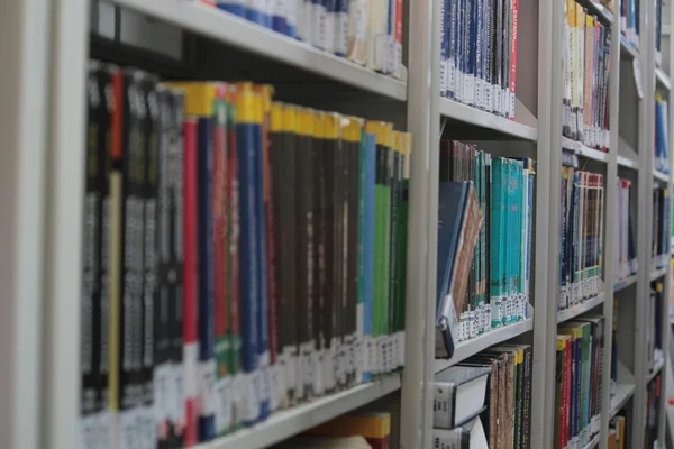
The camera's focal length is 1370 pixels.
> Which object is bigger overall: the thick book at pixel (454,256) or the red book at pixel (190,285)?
The bigger one is the red book.
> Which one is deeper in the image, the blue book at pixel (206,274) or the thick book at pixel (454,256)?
My answer is the thick book.
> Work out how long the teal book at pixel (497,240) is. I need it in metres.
I'd guess 0.26 m.
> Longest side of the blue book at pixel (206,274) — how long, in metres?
Roughly 0.30 m.
